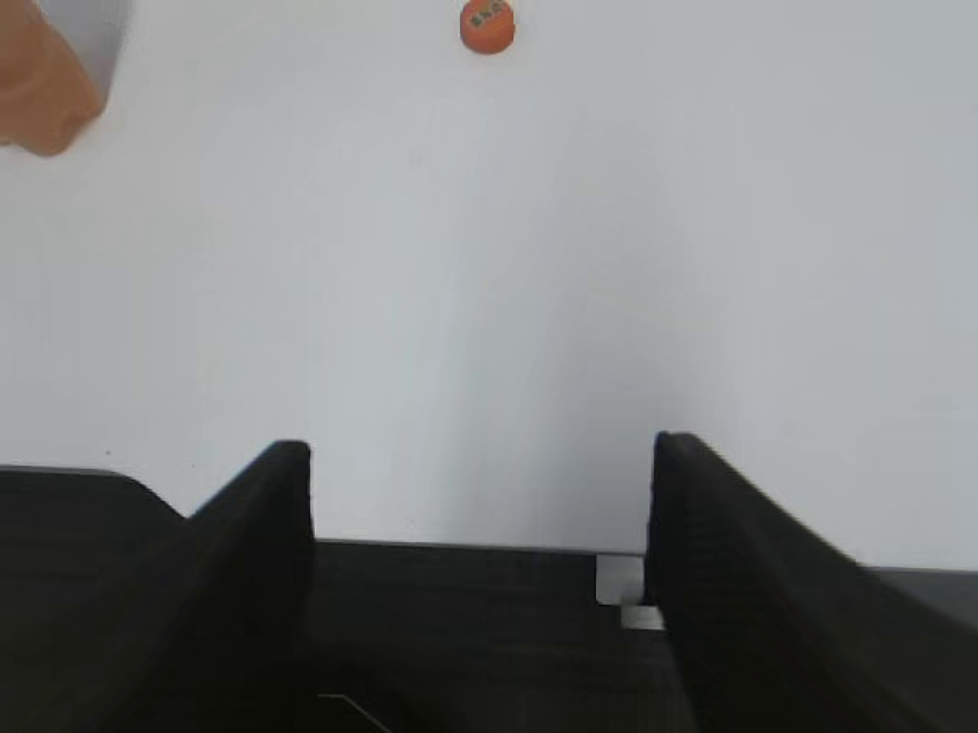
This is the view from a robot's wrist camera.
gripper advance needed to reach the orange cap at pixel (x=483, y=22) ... 31.7 centimeters
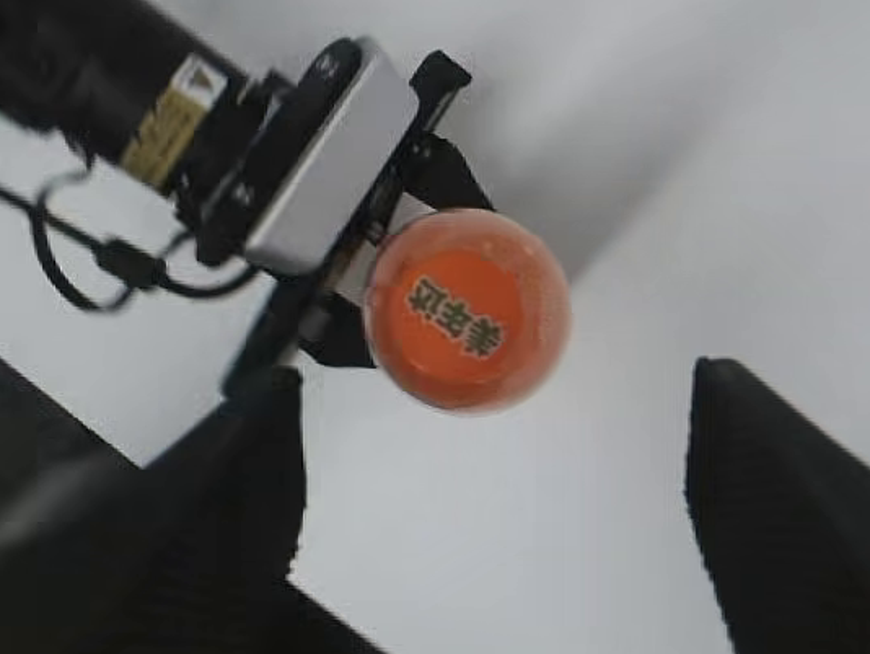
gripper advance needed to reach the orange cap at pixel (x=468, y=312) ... 5.3 centimeters
